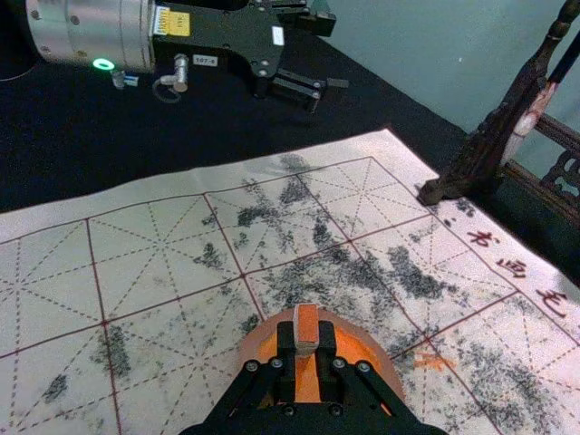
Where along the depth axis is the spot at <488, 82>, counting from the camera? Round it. 43 centimeters
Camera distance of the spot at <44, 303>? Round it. 24 centimeters
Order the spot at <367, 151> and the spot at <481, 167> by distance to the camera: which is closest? the spot at <481, 167>
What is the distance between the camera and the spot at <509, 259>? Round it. 31 centimeters
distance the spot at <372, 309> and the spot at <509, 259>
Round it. 14 centimeters
